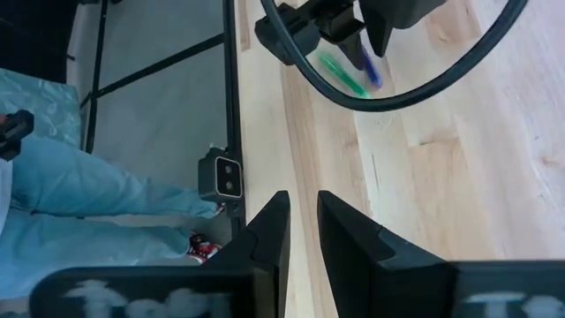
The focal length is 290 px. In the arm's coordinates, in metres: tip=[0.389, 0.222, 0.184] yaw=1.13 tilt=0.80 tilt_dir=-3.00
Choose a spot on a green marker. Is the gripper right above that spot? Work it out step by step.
Green marker: at (330, 63)
Going straight down, the gripper lands at: (390, 226)
Gap right in the image ≈ -0.046 m
Gap up in the image ≈ 0.182 m
Image right, in the arm's axes = (cos(yaw), sin(yaw)) = (cos(1.13), sin(1.13)) = (0.427, 0.904)
Image up, in the arm's axes = (-sin(yaw), cos(yaw)) = (-0.904, 0.427)
Move = gap right × image right + gap up × image up = -0.046 × (0.427, 0.904) + 0.182 × (-0.904, 0.427) = (-0.184, 0.036) m
Goal = tip + move = (0.389, 0.222) + (-0.184, 0.036) = (0.205, 0.258) m
Length of the move = √((-0.184)² + 0.036²) = 0.187 m
Lined up (within 0.02 m)? 0.187 ≥ 0.02, so no
